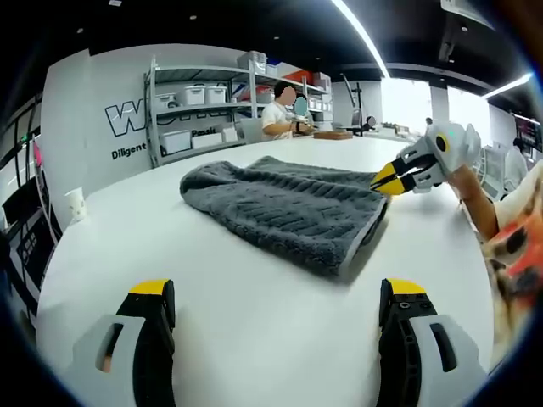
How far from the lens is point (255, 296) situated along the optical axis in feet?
0.424

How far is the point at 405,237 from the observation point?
0.566 ft

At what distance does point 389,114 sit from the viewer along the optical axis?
173.72 inches

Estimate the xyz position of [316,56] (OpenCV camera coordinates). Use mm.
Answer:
(1011, -3623, 3253)

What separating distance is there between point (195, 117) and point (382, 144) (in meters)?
2.569

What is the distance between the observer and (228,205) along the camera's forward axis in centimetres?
23.5

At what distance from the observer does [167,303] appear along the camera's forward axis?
80 mm

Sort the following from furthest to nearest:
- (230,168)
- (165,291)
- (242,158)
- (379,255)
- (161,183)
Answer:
(242,158)
(161,183)
(230,168)
(379,255)
(165,291)

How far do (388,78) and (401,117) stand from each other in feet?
4.402

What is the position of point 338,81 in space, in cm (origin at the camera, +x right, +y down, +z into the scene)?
(222.3, -428.1, 500.6)

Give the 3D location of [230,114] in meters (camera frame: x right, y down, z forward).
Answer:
(-0.790, -1.562, 2.844)

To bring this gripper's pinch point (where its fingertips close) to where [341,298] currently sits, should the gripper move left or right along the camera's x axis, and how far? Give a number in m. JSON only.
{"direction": "right", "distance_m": 0.054}

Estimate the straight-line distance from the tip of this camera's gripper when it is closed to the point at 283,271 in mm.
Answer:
33

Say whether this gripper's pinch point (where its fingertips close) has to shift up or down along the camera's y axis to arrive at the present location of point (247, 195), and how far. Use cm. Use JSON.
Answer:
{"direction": "up", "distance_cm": 6.2}

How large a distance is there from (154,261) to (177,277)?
47mm

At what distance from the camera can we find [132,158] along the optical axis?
1813 millimetres

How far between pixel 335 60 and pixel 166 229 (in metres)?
5.349

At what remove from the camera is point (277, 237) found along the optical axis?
0.573ft

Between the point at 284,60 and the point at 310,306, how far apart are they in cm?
490.9

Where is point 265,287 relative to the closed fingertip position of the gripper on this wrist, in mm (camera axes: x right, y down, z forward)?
(-6, 20, 13)

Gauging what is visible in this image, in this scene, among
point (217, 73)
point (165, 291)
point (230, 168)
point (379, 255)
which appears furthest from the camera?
point (217, 73)

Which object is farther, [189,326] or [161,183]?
[161,183]

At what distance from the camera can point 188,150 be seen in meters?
2.018

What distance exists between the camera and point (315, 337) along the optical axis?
92 millimetres

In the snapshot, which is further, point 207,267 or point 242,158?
point 242,158

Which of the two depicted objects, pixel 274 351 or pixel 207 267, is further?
pixel 207 267

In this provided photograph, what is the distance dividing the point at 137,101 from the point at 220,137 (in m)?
1.433
